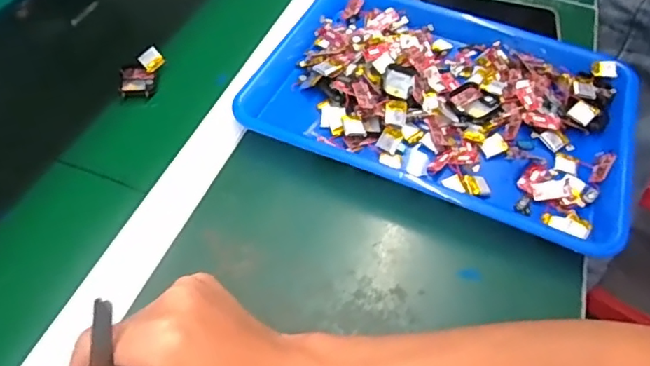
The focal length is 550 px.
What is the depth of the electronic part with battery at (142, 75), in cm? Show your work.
Edges: (148, 47), (148, 98)
True size ≈ 5.1 cm
Size in pixels = 98 − 47 = 51 px
Distance = focal length × true size / size in pixels = 550 × 5.1 / 51 = 55.0 cm
